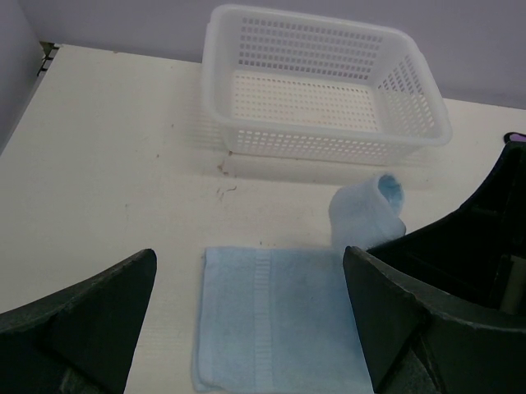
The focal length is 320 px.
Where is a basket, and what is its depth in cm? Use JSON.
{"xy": [300, 86], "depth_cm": 59.2}
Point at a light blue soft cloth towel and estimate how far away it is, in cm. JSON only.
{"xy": [276, 332], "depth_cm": 36.5}
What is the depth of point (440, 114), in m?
0.46
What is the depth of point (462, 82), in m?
0.65
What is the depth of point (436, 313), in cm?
7.4
